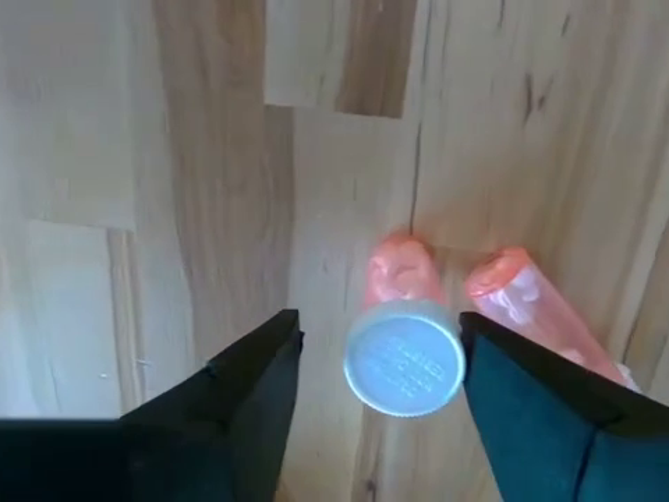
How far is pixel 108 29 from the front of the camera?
144mm

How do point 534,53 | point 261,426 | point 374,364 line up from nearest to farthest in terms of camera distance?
point 261,426 → point 374,364 → point 534,53

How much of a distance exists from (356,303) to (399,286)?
0.077 ft

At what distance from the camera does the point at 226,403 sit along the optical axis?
0.062m

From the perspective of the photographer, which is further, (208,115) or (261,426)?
(208,115)

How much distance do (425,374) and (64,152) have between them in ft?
0.469

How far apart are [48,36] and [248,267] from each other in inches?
3.86

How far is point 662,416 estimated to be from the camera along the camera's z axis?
6.0cm

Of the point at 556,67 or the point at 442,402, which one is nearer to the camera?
the point at 442,402

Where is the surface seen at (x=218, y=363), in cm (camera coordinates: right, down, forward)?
(-2.0, 1.9, 7.6)

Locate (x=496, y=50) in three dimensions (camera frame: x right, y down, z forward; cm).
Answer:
(4.8, -5.9, 13.2)

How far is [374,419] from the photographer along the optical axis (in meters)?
0.177

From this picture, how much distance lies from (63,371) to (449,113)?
0.594 ft

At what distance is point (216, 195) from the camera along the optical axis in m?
0.156

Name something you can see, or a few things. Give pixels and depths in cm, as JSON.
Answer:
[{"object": "pale cap", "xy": [402, 366], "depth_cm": 9.3}]

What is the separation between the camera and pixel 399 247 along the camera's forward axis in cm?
14.9

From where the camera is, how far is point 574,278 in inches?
5.90

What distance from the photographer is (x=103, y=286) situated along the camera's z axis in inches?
6.82
